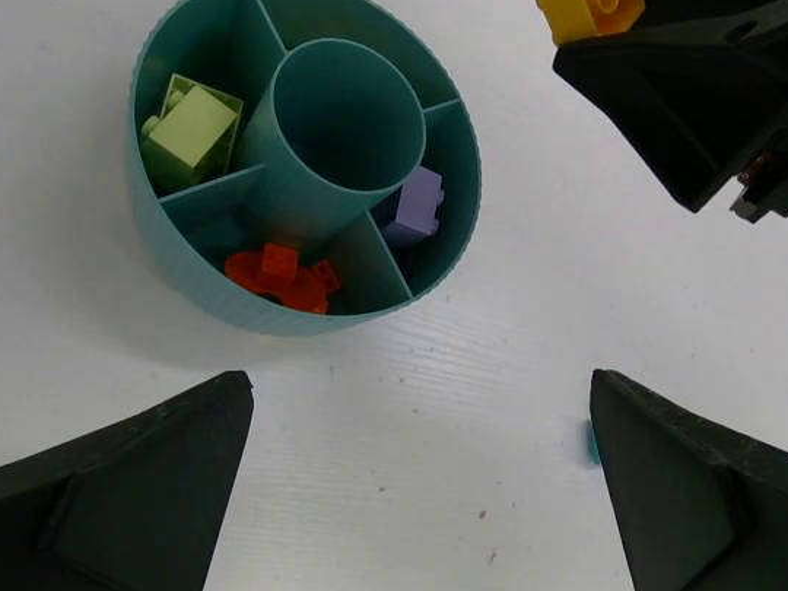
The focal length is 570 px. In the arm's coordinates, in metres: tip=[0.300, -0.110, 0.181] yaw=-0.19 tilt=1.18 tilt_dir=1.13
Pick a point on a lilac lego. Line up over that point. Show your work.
Lilac lego: at (403, 216)
Spot straight below the gripper: (260, 416)
Error right in the picture: about 0.040 m
Error up in the picture: about 0.087 m
Picture right, in the arm's axes = (cos(yaw), sin(yaw)) = (cos(-0.19), sin(-0.19)) = (0.982, -0.189)
Picture up, in the arm's axes = (-sin(yaw), cos(yaw)) = (0.189, 0.982)
Move = error right * picture right + error up * picture up = 0.040 * (0.982, -0.189) + 0.087 * (0.189, 0.982) = (0.056, 0.078) m
Goal = tip + move = (0.300, -0.110) + (0.056, 0.078) = (0.356, -0.032) m
Length of the move = sqrt(0.056^2 + 0.078^2) = 0.096 m
Lined up to begin with (within 0.02 m)? 0.096 >= 0.02, so no
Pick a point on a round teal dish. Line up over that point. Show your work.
Round teal dish: at (296, 63)
Spot straight below the gripper: (260, 416)
Error right in the picture: about -0.021 m (measured parallel to the ground, though from here the point appears right of the landing spot)
Error up in the picture: about 0.125 m
Picture right, in the arm's axes = (cos(yaw), sin(yaw)) = (cos(-0.19), sin(-0.19)) = (0.982, -0.189)
Picture up, in the arm's axes = (-sin(yaw), cos(yaw)) = (0.189, 0.982)
Move = error right * picture right + error up * picture up = -0.021 * (0.982, -0.189) + 0.125 * (0.189, 0.982) = (0.003, 0.127) m
Goal = tip + move = (0.300, -0.110) + (0.003, 0.127) = (0.303, 0.017) m
Length of the move = sqrt(0.003^2 + 0.127^2) = 0.127 m
Lined up to begin with (within 0.02 m)? 0.127 >= 0.02, so no
